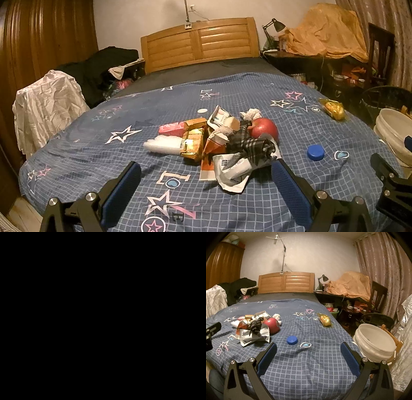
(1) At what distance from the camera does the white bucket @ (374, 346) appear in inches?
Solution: 8.0 in
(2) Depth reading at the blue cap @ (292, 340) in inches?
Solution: 10.6 in
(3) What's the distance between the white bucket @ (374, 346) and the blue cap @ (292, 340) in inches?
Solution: 12.1 in
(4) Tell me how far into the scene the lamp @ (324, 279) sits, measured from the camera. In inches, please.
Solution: 59.3 in
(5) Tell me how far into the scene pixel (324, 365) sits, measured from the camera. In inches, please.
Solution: 7.3 in
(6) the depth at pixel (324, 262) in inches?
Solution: 64.1 in
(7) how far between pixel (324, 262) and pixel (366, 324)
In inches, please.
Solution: 77.8 in
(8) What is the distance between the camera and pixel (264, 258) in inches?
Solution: 56.5 in
